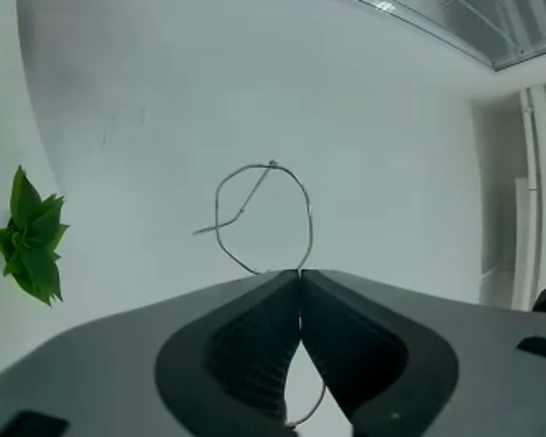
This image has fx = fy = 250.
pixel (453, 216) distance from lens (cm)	97.4
